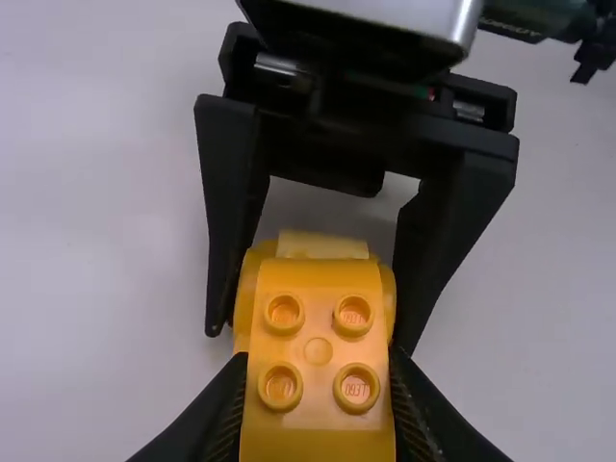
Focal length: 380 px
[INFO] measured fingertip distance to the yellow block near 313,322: 1.5cm
